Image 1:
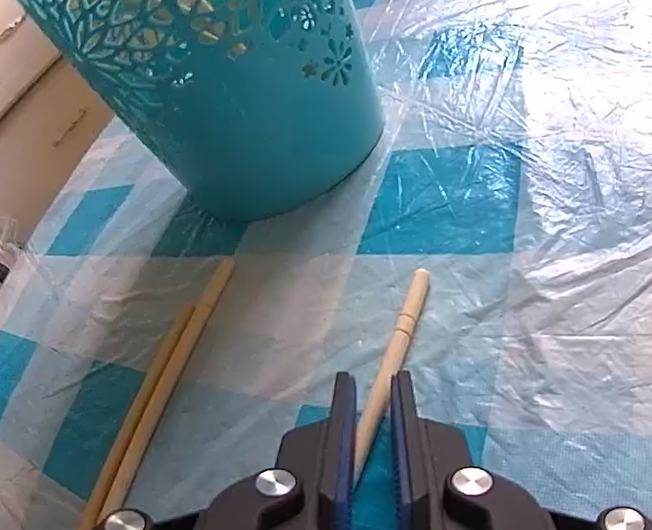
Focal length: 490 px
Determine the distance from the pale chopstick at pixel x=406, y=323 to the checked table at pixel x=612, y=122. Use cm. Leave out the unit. 11.5
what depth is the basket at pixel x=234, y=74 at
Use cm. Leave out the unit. 15.3
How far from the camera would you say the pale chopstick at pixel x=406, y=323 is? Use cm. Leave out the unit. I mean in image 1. 14.3
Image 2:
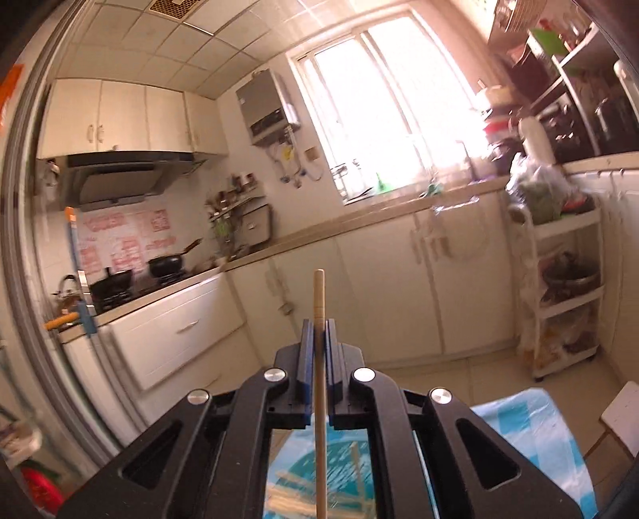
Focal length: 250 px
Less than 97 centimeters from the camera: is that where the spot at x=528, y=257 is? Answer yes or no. yes
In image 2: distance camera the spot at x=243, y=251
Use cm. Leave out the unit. 166.4
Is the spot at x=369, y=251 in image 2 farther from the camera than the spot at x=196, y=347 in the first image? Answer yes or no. yes
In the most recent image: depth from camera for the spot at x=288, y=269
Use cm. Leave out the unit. 122.6
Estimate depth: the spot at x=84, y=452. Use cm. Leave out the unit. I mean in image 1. 16.4
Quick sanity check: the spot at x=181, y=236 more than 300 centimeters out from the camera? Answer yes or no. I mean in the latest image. no
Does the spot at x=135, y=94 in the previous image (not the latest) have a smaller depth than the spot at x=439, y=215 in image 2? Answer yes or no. yes
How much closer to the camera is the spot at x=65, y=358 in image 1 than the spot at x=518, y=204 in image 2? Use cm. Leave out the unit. 38.1
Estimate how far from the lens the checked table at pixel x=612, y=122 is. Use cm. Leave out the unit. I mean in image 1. 15.9
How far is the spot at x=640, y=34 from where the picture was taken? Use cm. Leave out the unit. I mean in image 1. 18.5
